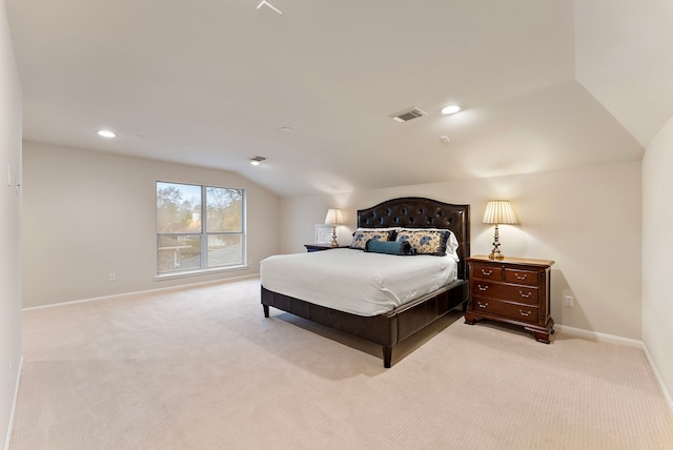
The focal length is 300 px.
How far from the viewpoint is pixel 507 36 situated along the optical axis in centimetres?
177

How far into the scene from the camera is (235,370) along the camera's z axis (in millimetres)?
2473

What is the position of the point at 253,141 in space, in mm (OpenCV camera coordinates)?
(-1118, -1133, 4020)

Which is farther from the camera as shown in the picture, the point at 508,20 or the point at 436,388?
the point at 436,388

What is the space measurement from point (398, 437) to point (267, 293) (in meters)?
2.40

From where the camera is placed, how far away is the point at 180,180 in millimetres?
5453

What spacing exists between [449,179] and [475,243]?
97cm

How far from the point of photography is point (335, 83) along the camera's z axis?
2.40m

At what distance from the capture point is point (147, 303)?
442cm

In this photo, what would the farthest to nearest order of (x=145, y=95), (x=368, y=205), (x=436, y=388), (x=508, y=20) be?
(x=368, y=205), (x=145, y=95), (x=436, y=388), (x=508, y=20)

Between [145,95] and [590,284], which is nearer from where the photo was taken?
[145,95]

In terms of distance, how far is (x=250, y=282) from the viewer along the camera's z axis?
5.90 m

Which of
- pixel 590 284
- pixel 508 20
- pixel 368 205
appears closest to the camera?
pixel 508 20

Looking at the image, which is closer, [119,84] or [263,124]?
[119,84]

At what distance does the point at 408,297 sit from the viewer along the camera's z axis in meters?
2.84

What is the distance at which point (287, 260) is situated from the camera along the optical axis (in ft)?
11.4

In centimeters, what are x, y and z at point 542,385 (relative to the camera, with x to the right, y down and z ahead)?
(154, 120, 222)

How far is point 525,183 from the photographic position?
360cm

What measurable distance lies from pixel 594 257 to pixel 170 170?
6.26m

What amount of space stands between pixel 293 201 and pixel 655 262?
18.8ft

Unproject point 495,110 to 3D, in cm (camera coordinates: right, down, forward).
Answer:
(150, -107, 279)

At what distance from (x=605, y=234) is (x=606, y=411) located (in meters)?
1.91

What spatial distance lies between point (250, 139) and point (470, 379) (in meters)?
3.58
